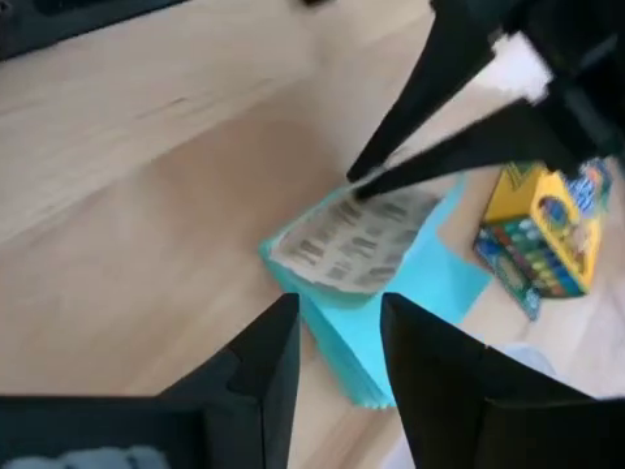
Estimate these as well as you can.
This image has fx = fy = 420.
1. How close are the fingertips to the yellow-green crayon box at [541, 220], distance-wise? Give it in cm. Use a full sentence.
Distance from the claw tips to the yellow-green crayon box at [541, 220] is estimated at 16 centimetres.
